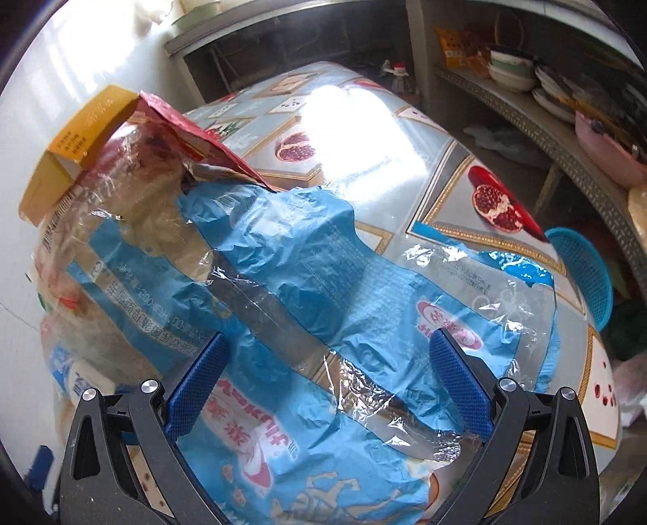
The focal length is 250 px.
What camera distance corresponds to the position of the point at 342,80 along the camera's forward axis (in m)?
0.327

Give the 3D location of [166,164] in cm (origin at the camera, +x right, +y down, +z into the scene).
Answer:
(-10.0, -6.2, 11.8)

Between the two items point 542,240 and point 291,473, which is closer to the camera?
point 291,473

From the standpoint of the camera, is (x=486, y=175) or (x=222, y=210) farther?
(x=486, y=175)

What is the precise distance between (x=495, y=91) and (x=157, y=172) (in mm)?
814

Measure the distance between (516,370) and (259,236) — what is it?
0.140 meters

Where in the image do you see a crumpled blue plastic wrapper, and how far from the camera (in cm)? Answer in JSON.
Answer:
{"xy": [323, 291], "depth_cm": 11.6}

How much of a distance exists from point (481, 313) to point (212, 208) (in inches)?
5.86

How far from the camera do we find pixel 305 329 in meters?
0.116

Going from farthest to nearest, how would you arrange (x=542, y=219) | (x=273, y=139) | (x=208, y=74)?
1. (x=208, y=74)
2. (x=542, y=219)
3. (x=273, y=139)

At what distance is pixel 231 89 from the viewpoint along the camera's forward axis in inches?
45.18

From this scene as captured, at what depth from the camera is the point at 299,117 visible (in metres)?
0.270

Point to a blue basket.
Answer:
(582,270)

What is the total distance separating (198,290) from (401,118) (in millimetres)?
238

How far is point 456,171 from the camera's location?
156 millimetres

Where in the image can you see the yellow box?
(77, 149)

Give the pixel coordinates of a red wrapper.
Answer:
(189,133)

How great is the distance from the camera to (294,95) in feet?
1.083

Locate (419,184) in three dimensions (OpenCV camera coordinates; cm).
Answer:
(6.1, -5.7, 15.9)

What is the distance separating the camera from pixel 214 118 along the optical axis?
384 millimetres

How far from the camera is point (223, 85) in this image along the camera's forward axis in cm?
107.9
